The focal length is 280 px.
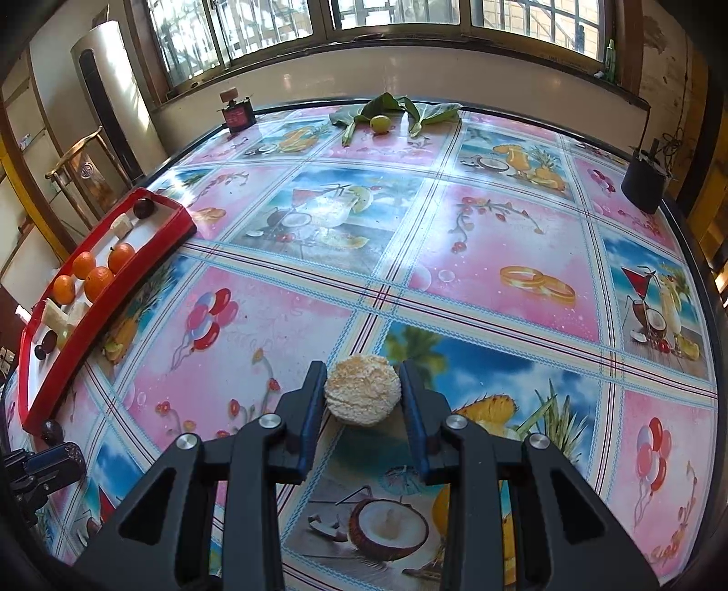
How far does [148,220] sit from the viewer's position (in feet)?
0.831

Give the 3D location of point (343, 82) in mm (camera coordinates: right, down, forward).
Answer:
(-69, -885, 891)

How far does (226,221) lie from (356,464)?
0.693 feet

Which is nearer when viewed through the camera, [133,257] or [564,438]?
[564,438]

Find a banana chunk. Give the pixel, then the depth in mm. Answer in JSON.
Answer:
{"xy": [362, 395], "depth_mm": 98}

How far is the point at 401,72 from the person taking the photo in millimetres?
787

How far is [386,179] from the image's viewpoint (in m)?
0.220

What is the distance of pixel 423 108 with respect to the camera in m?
0.303

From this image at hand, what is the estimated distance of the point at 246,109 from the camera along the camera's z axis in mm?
380

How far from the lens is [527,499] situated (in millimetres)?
49

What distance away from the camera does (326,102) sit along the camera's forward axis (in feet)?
1.320

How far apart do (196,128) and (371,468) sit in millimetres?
1867

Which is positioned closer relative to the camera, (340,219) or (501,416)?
(501,416)

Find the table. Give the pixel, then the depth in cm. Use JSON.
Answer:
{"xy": [478, 254], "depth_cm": 15.9}

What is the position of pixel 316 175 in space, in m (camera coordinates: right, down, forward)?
(-0.041, -0.116, 0.240)

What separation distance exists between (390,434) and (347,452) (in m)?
0.020

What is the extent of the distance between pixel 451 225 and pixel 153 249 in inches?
9.07

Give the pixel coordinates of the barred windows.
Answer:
[396, 17]

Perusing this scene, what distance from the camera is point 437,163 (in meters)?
0.229

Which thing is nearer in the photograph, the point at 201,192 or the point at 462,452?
the point at 462,452
